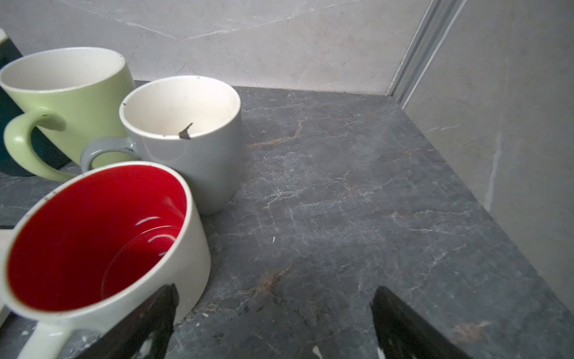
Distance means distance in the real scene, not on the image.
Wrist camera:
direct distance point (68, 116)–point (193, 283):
15.0 cm.
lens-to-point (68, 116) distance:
15.1 cm.
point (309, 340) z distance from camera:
14.8 cm.
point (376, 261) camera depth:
19.0 cm.
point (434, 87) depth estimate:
37.4 cm.
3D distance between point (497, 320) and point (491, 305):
1.1 cm.
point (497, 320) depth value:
16.7 cm.
